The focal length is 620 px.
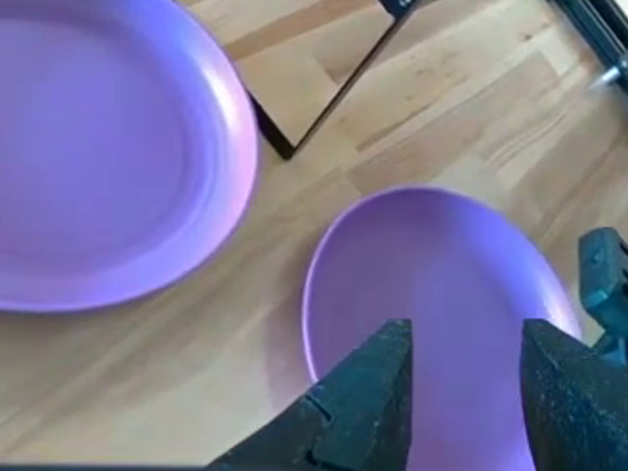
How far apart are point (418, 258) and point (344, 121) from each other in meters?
0.11

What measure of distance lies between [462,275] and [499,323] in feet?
0.14

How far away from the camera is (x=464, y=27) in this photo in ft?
1.73

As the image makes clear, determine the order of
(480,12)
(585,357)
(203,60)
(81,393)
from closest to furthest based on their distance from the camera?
(585,357) → (81,393) → (203,60) → (480,12)

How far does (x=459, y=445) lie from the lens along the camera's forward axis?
0.35 m

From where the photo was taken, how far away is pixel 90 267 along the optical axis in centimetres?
30.5

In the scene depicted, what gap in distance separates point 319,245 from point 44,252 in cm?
13.1

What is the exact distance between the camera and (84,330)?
0.30 meters

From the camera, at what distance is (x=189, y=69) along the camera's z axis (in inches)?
14.26

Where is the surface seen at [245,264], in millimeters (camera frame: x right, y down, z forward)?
(-36, 16, 346)

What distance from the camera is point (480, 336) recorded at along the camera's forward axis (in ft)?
1.29

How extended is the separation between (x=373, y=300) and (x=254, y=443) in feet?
1.01

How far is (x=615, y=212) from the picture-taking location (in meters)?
0.52

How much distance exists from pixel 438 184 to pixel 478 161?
52mm

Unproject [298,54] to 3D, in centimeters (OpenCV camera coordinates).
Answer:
(-0.9, -12.3, 42.7)

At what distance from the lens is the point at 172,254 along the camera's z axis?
314mm

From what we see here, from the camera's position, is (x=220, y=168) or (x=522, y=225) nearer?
(x=220, y=168)

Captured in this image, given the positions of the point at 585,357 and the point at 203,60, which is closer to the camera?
the point at 585,357

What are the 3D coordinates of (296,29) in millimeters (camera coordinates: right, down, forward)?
(-10, -142, 435)

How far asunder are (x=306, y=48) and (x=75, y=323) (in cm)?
23.7

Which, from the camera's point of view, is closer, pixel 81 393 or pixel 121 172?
pixel 81 393

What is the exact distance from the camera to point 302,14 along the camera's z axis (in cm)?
44.3

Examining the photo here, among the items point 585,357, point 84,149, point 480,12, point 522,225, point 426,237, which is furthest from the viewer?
point 480,12
